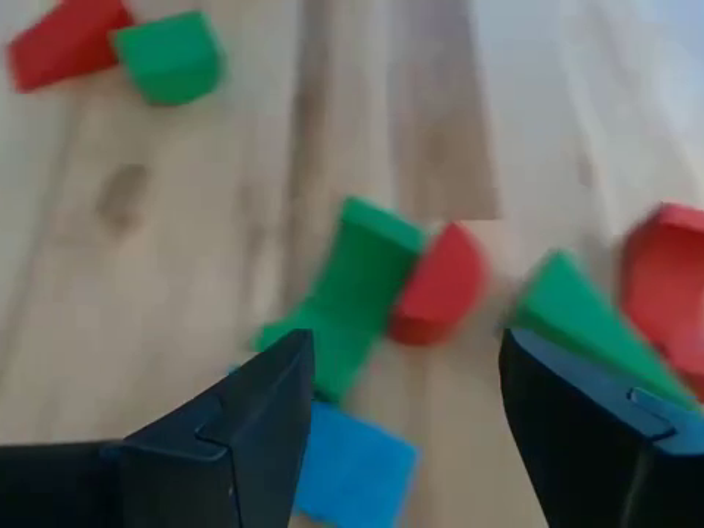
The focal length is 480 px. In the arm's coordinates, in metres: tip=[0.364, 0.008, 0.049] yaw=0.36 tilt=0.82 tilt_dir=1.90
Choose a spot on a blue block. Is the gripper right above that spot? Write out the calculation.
Blue block: pixel (360, 462)
Spot straight below the gripper: (391, 400)
Gap right in the picture ≈ -0.010 m
Gap up in the picture ≈ -0.021 m
Picture right, in the arm's axes = (cos(yaw), sin(yaw)) = (cos(0.36), sin(0.36)) = (0.936, 0.352)
Picture up, in the arm's axes = (-sin(yaw), cos(yaw)) = (-0.352, 0.936)
Move = gap right × picture right + gap up × picture up = -0.010 × (0.936, 0.352) + (-0.021) × (-0.352, 0.936) = (-0.002, -0.023) m
Goal = tip + move = (0.364, 0.008) + (-0.002, -0.023) = (0.362, -0.015) m
Distance to move = √((-0.002)² + (-0.023)²) = 0.023 m
Lined up (within 0.02 m)? 0.023 ≥ 0.02, so no
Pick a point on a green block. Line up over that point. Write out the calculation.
Green block: pixel (167, 49)
Spot straight below the gripper: (391, 400)
Gap right in the picture ≈ -0.093 m
Gap up in the picture ≈ 0.136 m
Picture right, in the arm's axes = (cos(yaw), sin(yaw)) = (cos(0.36), sin(0.36)) = (0.936, 0.352)
Picture up, in the arm's axes = (-sin(yaw), cos(yaw)) = (-0.352, 0.936)
Move = gap right × picture right + gap up × picture up = -0.093 × (0.936, 0.352) + 0.136 × (-0.352, 0.936) = (-0.135, 0.095) m
Goal = tip + move = (0.364, 0.008) + (-0.135, 0.095) = (0.229, 0.103) m
Distance to move = √((-0.135)² + 0.095²) = 0.165 m
Lined up already (within 0.02 m)? 0.165 ≥ 0.02, so no
